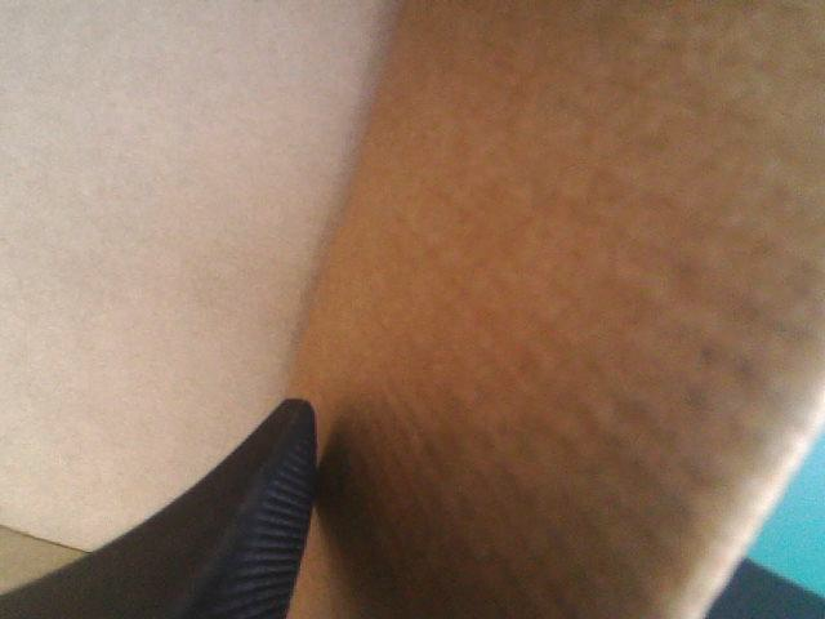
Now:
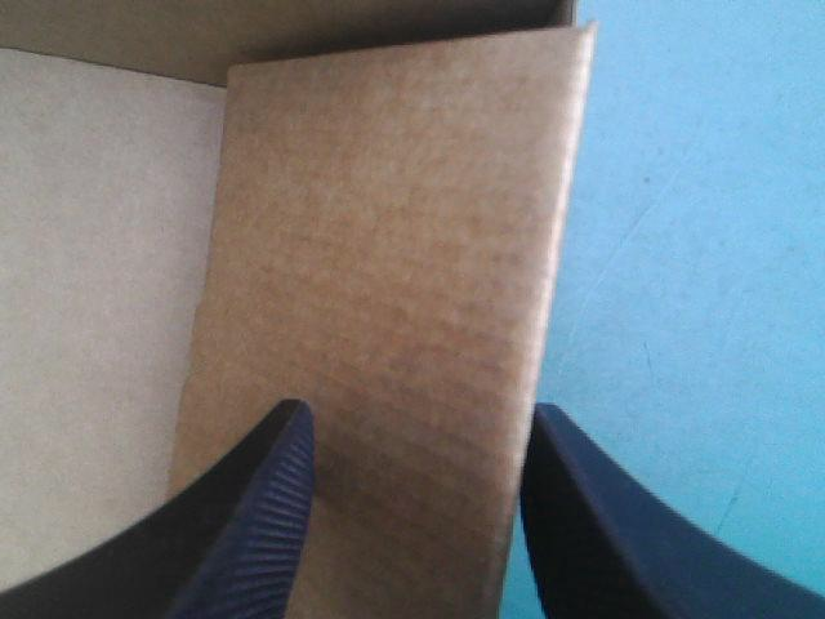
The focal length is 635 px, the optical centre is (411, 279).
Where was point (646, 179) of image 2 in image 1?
out of view
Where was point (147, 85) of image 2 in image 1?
out of view
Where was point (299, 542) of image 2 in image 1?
on the gripper
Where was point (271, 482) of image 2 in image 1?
on the gripper
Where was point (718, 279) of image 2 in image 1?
out of view
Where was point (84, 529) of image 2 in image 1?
[89, 334]
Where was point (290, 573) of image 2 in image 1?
on the gripper
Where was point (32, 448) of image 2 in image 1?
[23, 231]
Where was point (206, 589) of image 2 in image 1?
on the gripper
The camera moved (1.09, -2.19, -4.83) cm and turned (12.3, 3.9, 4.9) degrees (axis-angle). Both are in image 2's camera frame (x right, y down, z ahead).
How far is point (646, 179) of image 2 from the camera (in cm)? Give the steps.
Match in image 1: out of view, so can't triangulate
Depth ≈ 19.9 cm
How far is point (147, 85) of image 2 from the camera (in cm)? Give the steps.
Match in image 1: out of view, so can't triangulate
Depth ≈ 19.1 cm
